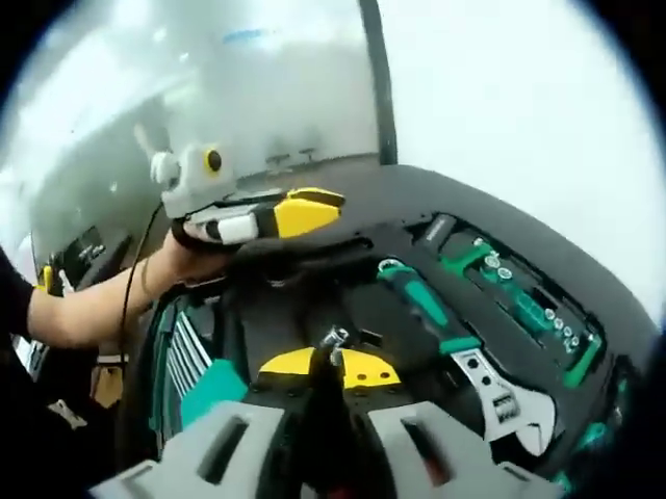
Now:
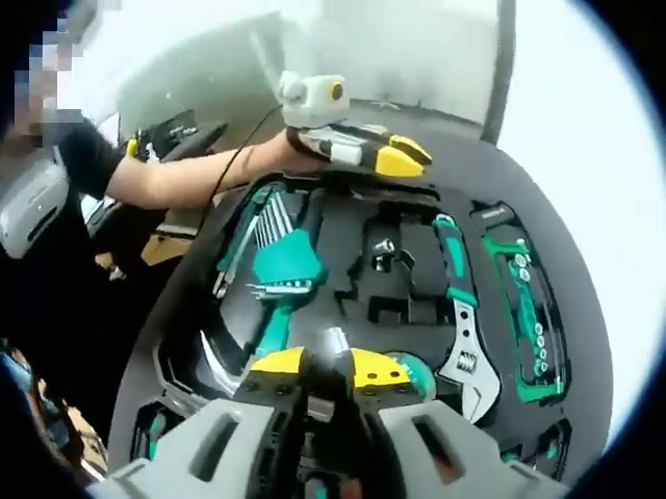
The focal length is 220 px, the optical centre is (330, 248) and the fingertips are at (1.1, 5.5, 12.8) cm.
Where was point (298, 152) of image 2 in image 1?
[192, 250]
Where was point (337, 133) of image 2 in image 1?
[225, 209]
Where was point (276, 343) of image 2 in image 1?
out of view
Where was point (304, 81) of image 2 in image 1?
[178, 160]
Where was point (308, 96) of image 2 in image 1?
[182, 173]
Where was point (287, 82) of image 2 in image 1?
[158, 164]
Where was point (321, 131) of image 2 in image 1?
[204, 212]
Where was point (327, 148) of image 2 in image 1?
[216, 230]
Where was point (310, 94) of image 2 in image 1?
[184, 170]
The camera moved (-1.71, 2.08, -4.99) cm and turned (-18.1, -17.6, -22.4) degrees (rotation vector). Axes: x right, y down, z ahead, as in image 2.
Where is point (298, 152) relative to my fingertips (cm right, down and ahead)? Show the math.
Same point in image 1: (192, 250)
Lens distortion: too large to triangulate
Estimated depth ~ 28.3 cm
Right of the camera ~ -4.5 cm
Down from the camera ~ -13.4 cm
From the fingertips = (right, down, depth) - fingertips = (-4.5, -13.4, 28.3) - (1.1, 5.5, 12.8) = (-5.6, -18.9, 15.5) cm
Would closing now pinch that exact spot? no
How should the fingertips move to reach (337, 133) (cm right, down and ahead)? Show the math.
Same point in image 1: (225, 209)
Lens distortion: too large to triangulate
Estimated depth ~ 23.0 cm
Right of the camera ~ 0.8 cm
Down from the camera ~ -13.3 cm
From the fingertips = (right, down, depth) - fingertips = (0.8, -13.3, 23.0) - (1.1, 5.5, 12.8) = (-0.3, -18.8, 10.2) cm
Would closing now pinch that exact spot? no
